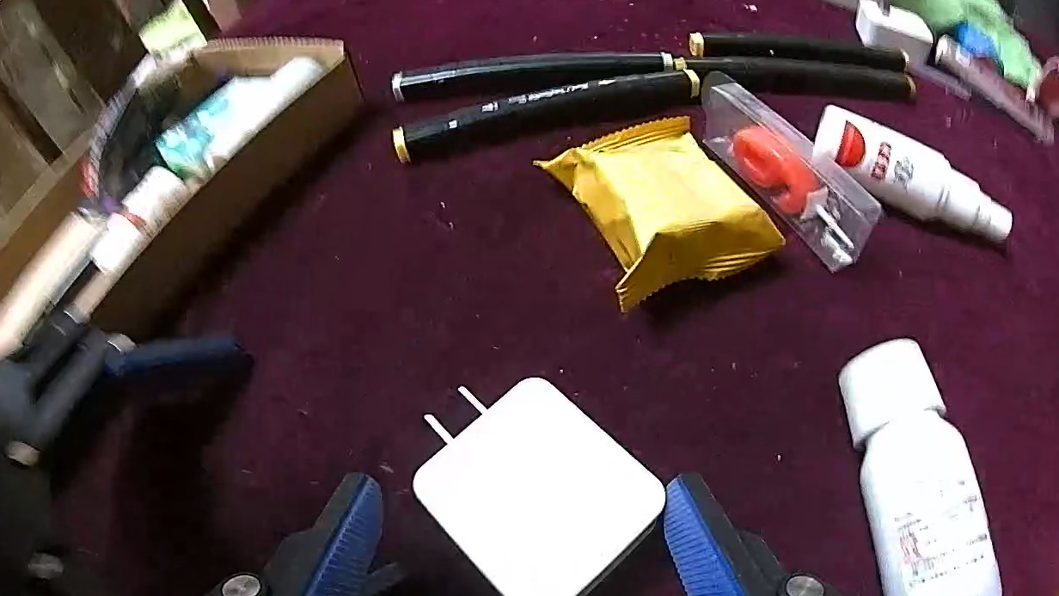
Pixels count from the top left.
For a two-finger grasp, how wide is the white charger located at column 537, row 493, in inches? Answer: About 1.7 in.
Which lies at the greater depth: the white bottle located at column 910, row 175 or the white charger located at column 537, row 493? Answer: The white bottle.
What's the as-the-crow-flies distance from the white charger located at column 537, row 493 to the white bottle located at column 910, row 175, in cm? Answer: About 18.5 cm.
